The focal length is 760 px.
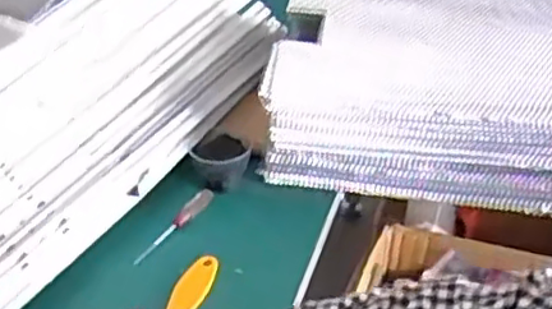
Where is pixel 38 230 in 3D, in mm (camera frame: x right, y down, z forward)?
(-206, 65, 642)

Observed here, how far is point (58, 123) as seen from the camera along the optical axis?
2.461ft

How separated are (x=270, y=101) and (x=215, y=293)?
20.1 centimetres

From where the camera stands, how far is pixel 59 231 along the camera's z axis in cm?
63.6

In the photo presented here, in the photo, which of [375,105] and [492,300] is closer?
[492,300]

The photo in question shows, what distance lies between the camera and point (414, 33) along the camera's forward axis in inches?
33.53

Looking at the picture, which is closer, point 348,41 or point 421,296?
point 421,296

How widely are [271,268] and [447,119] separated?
224 mm

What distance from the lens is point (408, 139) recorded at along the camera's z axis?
0.749 meters

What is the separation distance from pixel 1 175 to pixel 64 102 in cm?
13.1

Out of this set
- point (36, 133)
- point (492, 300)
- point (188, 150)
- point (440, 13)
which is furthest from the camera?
point (440, 13)

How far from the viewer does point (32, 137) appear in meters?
0.719

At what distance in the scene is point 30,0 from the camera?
1127 millimetres

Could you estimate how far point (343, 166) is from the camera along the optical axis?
30.71 inches

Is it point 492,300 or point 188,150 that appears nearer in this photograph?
point 492,300

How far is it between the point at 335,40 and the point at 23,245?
1.305 feet

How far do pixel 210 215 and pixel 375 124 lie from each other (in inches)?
7.30

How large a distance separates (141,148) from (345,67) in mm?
221

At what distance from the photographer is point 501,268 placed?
0.925 m

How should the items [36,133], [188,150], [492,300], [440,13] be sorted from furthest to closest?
[440,13] → [188,150] → [36,133] → [492,300]

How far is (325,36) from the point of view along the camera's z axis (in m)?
0.837

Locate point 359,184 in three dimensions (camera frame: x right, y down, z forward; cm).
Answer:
(8.3, 3.2, 79.7)

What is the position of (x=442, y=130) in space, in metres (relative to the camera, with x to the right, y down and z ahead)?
(0.151, -0.020, 0.739)
